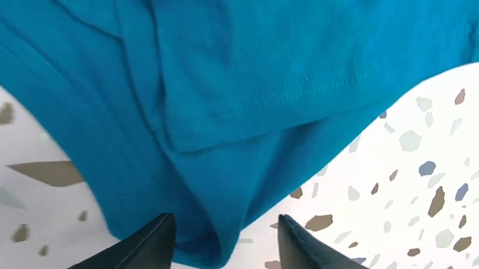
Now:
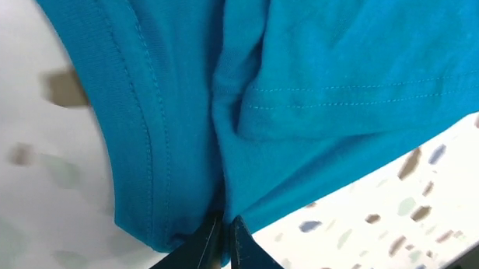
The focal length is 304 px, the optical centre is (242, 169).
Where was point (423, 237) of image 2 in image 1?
[473, 266]
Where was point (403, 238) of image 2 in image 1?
[451, 268]
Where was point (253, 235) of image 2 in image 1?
moved
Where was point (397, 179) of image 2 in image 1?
[428, 217]
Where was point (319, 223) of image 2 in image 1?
[365, 259]
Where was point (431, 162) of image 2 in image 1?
[457, 199]
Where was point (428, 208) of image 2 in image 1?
[469, 239]
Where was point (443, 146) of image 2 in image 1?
[465, 184]
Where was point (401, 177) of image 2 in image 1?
[431, 215]
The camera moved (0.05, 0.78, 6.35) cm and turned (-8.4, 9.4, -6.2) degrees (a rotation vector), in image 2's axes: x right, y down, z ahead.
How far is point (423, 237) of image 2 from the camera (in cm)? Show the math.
In image 1: (473, 266)
Lens distortion: small
Corrected for the turn = (473, 266) rotated by (8.4, -9.4, 6.2) degrees = (388, 230)
Parallax in x = 388 - 423 = -35 px
Pixels from centre = 388 - 242 = 146 px
Depth = (focal length * move right - pixels from centre * move ahead) / parallax = (304 * 0.05 - 146 * 6.35) / (-35) = (15.2 - 927.1) / (-35) = -911.9 / (-35) = 26.1 cm
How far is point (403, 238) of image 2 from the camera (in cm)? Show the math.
In image 1: (451, 268)
Lens distortion: small
Corrected for the turn = (451, 268) rotated by (8.4, -9.4, 6.2) degrees = (371, 231)
Parallax in x = 371 - 403 = -32 px
Pixels from centre = 371 - 242 = 129 px
Depth = (focal length * move right - pixels from centre * move ahead) / parallax = (304 * 0.05 - 129 * 6.35) / (-32) = (15.2 - 819.15) / (-32) = -803.95 / (-32) = 25.1 cm
